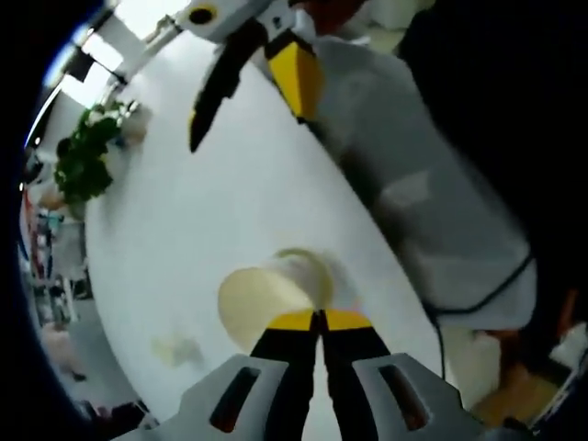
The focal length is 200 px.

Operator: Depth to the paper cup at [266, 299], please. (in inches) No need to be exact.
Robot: 4
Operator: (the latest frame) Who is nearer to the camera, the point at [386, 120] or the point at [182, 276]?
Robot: point at [386, 120]
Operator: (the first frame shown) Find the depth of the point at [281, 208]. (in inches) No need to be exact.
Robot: 12
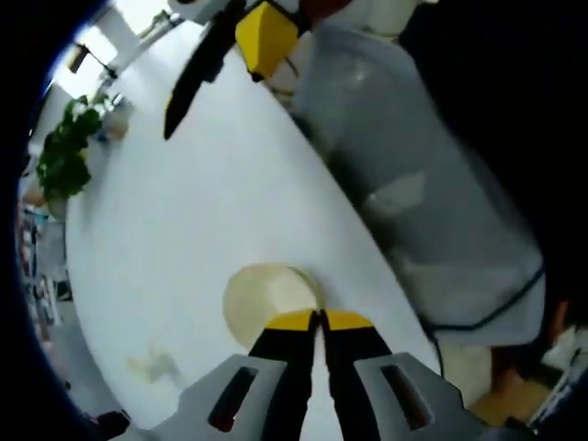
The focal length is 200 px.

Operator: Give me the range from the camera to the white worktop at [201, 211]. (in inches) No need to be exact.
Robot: 10
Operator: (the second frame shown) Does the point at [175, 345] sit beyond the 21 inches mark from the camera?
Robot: No.
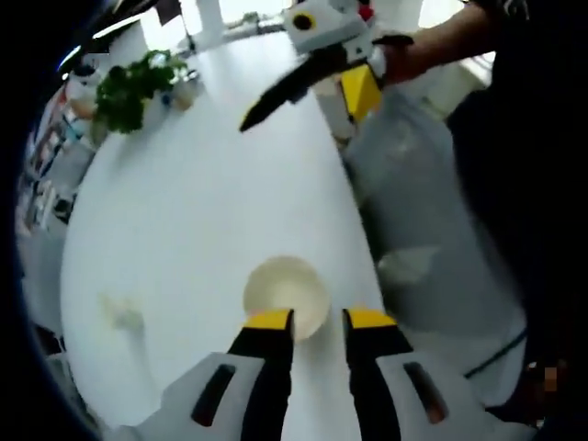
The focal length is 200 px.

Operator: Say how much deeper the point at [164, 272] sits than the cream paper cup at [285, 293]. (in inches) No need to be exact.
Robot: 4
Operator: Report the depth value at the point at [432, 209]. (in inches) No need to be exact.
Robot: 9
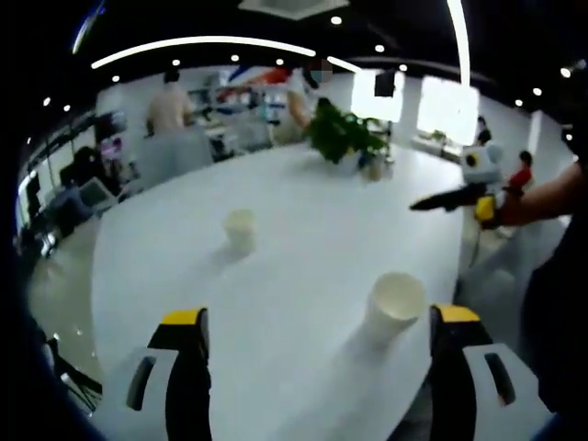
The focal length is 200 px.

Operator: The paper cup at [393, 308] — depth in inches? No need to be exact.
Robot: 8
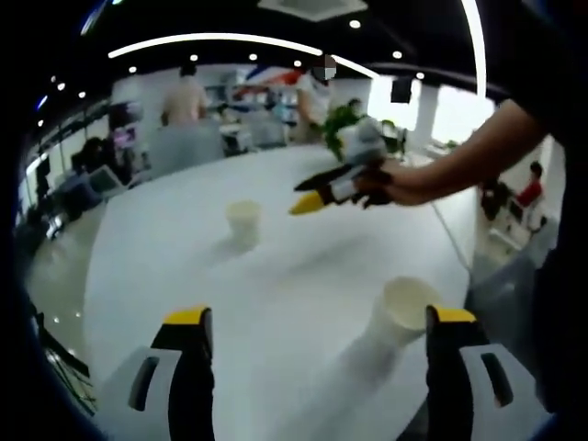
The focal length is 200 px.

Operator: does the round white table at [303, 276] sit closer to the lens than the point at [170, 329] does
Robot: No.
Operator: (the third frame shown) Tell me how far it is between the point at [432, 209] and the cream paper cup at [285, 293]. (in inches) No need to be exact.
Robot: 8
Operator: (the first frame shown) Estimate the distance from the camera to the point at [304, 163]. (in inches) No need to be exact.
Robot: 12
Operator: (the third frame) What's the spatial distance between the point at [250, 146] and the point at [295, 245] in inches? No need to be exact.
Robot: 9
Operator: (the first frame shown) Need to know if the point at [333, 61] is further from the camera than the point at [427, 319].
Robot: No.
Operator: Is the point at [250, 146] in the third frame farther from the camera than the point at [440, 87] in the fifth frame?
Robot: No.
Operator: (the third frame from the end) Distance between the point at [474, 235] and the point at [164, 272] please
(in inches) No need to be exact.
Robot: 18
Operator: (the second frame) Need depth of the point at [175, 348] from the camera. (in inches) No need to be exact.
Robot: 9
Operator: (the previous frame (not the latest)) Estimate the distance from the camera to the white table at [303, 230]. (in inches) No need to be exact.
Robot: 20
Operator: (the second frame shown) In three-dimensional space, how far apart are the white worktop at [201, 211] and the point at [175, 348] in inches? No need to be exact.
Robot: 10
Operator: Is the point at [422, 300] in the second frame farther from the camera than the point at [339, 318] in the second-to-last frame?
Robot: No.
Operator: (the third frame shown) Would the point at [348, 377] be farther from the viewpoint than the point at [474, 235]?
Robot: Yes.
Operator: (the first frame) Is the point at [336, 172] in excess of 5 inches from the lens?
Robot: Yes.
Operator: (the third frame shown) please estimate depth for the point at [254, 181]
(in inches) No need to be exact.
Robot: 13
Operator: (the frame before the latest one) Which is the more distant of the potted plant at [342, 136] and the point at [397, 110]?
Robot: point at [397, 110]
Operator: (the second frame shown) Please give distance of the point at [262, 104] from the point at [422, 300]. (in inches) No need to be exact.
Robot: 16
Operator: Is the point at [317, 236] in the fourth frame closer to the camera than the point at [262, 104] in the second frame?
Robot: No.
